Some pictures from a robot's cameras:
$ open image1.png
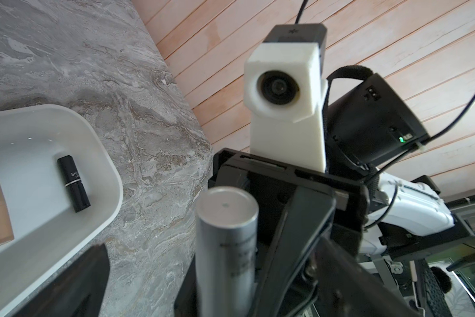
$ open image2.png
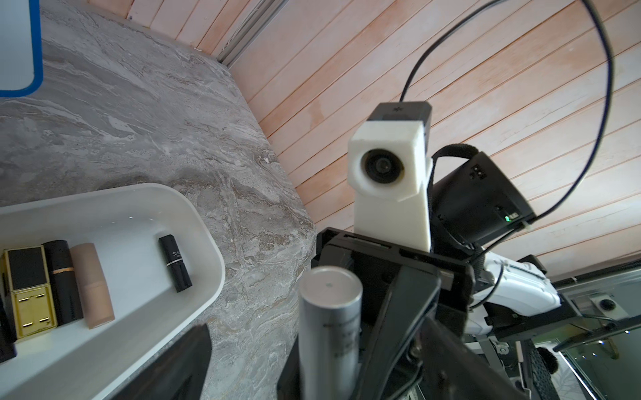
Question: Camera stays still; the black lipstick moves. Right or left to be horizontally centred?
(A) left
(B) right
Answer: (B)

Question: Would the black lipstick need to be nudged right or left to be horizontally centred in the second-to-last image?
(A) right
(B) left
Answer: (A)

